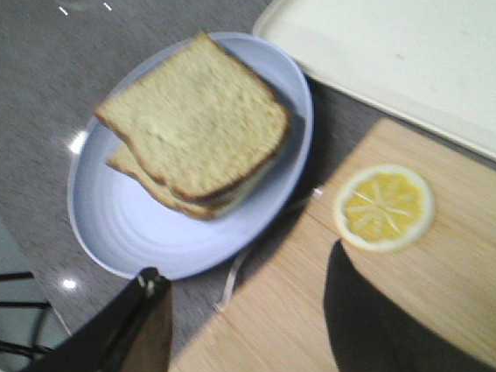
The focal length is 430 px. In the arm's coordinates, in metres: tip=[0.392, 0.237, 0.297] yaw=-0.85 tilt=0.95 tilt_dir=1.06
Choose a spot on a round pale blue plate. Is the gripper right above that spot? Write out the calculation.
Round pale blue plate: pixel (129, 233)
Where the gripper would land: (367, 359)
Error right in the picture ≈ -0.178 m
Error up in the picture ≈ 0.107 m
Picture right, in the arm's axes = (cos(yaw), sin(yaw)) = (cos(-0.85), sin(-0.85)) = (0.660, -0.751)
Picture up, in the arm's axes = (-sin(yaw), cos(yaw)) = (0.751, 0.660)
Move = error right · picture right + error up · picture up = -0.178 · (0.660, -0.751) + 0.107 · (0.751, 0.660) = (-0.037, 0.204) m
Goal = tip + move = (0.392, 0.237) + (-0.037, 0.204) = (0.355, 0.441) m
Length of the move = √((-0.037)² + 0.204²) = 0.207 m
Lined up (within 0.02 m)? 0.207 ≥ 0.02, so no
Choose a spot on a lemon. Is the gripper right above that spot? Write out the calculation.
Lemon: pixel (383, 207)
Where the gripper would land: (367, 359)
Error right in the picture ≈ 0.026 m
Error up in the picture ≈ 0.085 m
Picture right, in the arm's axes = (cos(yaw), sin(yaw)) = (cos(-0.85), sin(-0.85)) = (0.660, -0.751)
Picture up, in the arm's axes = (-sin(yaw), cos(yaw)) = (0.751, 0.660)
Move = error right · picture right + error up · picture up = 0.026 · (0.660, -0.751) + 0.085 · (0.751, 0.660) = (0.081, 0.037) m
Goal = tip + move = (0.392, 0.237) + (0.081, 0.037) = (0.473, 0.274) m
Length of the move = √(0.081² + 0.037²) = 0.089 m
Lined up (within 0.02 m)? 0.089 ≥ 0.02, so no
